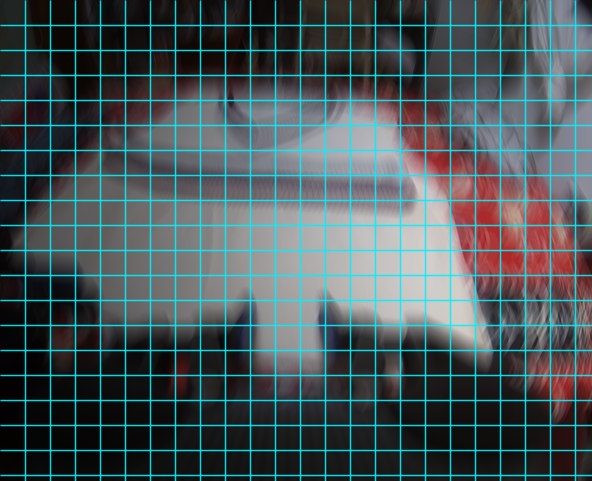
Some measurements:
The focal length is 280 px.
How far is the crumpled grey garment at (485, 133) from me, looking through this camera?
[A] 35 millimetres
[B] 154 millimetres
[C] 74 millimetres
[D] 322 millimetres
D
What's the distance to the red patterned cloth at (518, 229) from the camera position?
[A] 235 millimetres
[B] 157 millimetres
A
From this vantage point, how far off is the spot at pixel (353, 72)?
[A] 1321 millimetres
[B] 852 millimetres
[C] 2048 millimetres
A
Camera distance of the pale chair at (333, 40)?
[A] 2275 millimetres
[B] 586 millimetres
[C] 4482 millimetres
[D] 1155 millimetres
D
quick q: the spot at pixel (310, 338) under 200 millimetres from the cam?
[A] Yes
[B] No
A
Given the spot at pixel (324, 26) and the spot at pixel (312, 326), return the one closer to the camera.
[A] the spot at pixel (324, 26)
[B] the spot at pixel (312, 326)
B
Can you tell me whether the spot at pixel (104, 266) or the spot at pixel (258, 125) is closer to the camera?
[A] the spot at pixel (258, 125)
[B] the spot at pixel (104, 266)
B
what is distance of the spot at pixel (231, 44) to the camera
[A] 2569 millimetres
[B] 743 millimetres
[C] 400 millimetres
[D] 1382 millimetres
D
